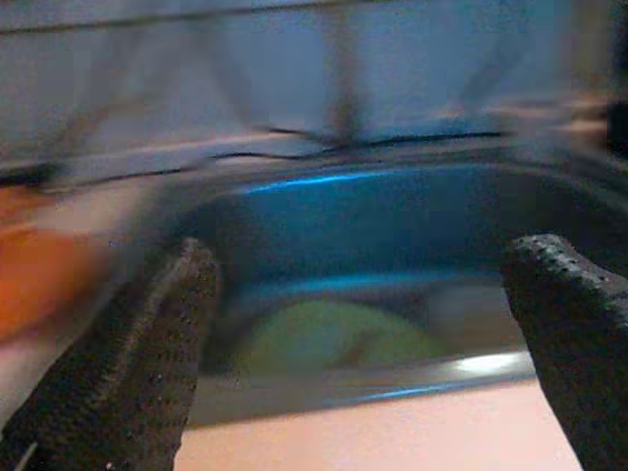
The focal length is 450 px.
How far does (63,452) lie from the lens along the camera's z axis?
54mm

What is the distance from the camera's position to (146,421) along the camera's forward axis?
68mm

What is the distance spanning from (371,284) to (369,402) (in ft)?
1.230

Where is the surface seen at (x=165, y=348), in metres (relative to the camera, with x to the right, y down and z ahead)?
(-0.025, 0.019, 0.074)

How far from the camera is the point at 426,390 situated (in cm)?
24.0

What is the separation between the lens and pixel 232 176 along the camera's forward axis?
1.974 ft

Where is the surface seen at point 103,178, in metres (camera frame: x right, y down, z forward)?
(-0.292, -0.080, 0.627)

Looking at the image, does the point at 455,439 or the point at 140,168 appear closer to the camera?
the point at 455,439

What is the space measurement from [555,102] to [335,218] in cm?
30.8

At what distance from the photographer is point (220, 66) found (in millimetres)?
577

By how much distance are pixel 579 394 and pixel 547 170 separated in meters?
0.527

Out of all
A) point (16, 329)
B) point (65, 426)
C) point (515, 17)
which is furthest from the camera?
point (515, 17)

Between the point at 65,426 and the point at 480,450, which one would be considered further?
the point at 480,450

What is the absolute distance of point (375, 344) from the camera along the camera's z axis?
513 mm

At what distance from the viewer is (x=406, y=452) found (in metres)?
0.209

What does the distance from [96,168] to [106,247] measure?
23.6cm

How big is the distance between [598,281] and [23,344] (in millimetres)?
347

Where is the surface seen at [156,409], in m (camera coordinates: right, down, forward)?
(-0.025, 0.027, 0.071)

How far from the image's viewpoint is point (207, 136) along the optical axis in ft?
2.069

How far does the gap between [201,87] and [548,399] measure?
0.590 m

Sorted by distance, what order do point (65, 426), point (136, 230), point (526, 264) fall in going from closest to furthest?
point (65, 426) → point (526, 264) → point (136, 230)

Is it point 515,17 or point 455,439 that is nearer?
point 455,439

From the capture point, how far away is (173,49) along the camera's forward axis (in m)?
0.562
